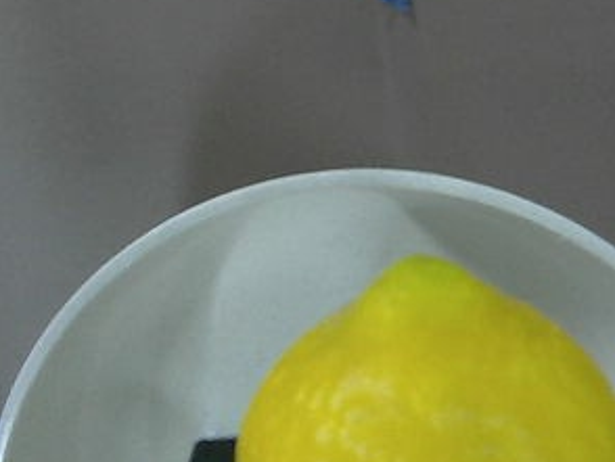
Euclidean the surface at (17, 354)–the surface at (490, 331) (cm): 16.1
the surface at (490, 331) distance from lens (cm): 14.3
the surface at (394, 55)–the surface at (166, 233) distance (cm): 8.3
